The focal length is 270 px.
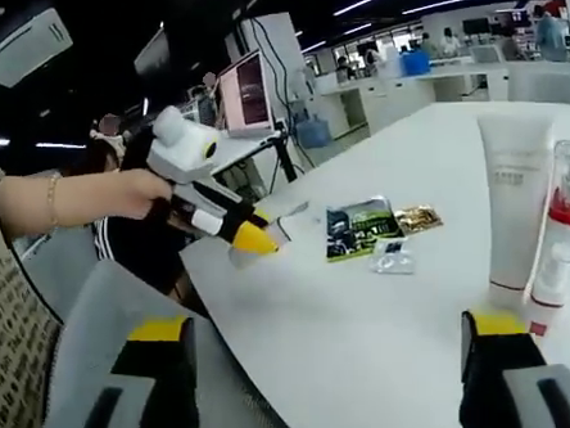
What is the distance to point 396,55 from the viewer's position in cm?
242.5

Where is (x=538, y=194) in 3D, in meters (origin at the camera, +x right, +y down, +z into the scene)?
(0.175, -0.011, 0.127)

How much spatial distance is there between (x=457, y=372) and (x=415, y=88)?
8.901ft

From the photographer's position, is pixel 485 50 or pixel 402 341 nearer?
pixel 402 341

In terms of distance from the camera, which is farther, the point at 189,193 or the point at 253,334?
the point at 253,334

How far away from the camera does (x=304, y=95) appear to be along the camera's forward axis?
3.745 metres

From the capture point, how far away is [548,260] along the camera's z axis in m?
0.101

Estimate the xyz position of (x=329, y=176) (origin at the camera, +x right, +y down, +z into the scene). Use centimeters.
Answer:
(11.0, -9.3, 66.3)

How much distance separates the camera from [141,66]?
4.598ft

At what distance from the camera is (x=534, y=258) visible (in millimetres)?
140

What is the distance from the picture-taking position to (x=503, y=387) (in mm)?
36

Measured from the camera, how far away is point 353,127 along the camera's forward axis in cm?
381.9

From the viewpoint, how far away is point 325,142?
141.77 inches

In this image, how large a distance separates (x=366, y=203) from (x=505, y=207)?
0.324m

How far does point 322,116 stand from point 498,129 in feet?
12.299

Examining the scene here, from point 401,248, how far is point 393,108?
2.683m

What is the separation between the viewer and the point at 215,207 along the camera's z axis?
11.59 inches

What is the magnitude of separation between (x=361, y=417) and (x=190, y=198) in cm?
27.1

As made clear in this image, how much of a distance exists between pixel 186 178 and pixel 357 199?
0.331m

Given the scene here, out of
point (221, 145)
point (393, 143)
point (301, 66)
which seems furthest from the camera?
point (301, 66)

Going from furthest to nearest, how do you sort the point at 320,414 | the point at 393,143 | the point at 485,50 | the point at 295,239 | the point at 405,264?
1. the point at 485,50
2. the point at 393,143
3. the point at 295,239
4. the point at 405,264
5. the point at 320,414

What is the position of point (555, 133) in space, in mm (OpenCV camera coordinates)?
(173, -51, 102)

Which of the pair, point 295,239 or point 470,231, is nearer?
point 470,231
